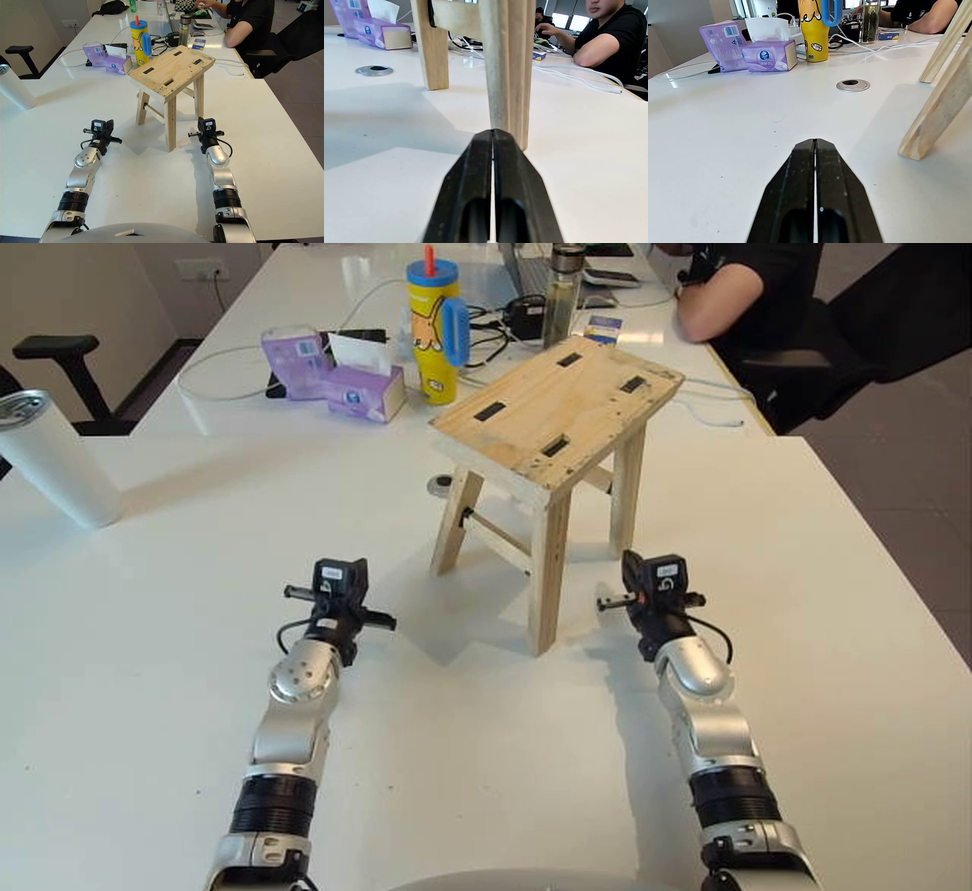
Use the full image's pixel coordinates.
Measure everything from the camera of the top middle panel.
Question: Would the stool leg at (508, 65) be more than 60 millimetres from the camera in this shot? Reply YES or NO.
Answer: YES

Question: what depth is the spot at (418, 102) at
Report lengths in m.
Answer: I'd say 0.213 metres.

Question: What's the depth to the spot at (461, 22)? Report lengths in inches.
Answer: The camera is 6.2 inches from the spot at (461, 22).

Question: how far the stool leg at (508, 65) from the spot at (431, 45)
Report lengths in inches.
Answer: It comes to 6.1 inches.

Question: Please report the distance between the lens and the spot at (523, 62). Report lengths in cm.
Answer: Depth: 11.0 centimetres.

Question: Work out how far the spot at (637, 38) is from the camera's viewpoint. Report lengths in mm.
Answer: 638 millimetres from the camera.

